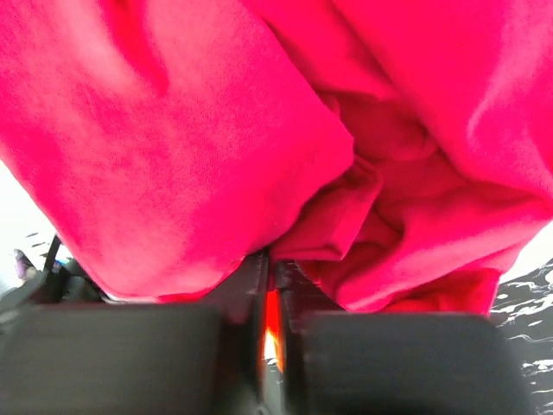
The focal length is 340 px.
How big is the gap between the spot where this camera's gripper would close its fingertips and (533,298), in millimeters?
337

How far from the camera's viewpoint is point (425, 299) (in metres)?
0.144

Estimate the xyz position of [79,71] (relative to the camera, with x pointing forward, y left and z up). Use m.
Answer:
(0.105, 0.063, 0.044)

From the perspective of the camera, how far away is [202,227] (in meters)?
0.124

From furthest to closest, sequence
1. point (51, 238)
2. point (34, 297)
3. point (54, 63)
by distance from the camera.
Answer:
point (51, 238) > point (34, 297) > point (54, 63)

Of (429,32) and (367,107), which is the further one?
(367,107)

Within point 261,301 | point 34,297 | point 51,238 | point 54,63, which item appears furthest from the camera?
point 51,238

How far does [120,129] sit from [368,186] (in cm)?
9.0

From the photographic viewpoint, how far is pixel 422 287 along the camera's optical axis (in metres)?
0.145

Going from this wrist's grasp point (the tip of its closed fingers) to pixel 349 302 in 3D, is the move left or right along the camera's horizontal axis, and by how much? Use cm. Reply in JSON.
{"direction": "right", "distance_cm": 3.0}

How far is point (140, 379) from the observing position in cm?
3.0

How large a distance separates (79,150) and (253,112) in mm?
66

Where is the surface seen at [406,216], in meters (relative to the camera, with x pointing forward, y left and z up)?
(0.127, -0.049, -0.002)

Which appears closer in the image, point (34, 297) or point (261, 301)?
point (261, 301)

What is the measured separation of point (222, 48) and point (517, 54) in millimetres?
83

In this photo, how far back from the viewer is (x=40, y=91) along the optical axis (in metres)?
0.110

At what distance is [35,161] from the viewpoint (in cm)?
12.1

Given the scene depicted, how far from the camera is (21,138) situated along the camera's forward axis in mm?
117

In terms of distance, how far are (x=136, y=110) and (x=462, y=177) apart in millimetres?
116

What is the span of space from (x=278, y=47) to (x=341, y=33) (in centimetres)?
2.0

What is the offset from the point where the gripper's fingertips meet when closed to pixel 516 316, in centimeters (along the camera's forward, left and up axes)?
(20.5, -25.6, -9.3)

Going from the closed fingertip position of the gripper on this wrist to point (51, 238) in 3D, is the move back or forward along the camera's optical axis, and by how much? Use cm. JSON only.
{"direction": "forward", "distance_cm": 15.6}

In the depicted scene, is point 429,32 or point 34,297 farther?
point 34,297

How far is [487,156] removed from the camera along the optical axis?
10.6 centimetres

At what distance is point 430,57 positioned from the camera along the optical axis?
9.3 cm

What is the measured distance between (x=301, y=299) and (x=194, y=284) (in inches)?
2.53

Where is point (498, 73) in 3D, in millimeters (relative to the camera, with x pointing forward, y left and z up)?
(94, -62, 39)
